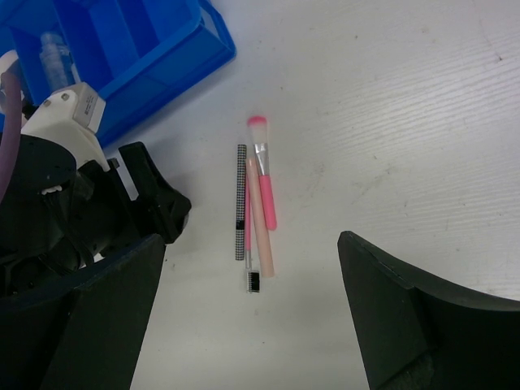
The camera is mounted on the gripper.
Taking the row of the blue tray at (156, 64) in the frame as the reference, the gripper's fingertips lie below it.
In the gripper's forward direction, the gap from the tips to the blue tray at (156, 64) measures 21.7 cm.
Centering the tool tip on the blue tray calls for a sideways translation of 9.6 cm left.
